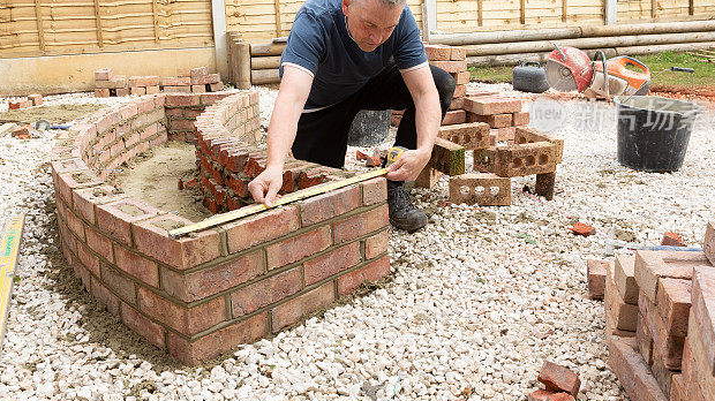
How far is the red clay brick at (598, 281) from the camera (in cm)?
254.3
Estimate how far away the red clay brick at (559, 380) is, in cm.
187.1
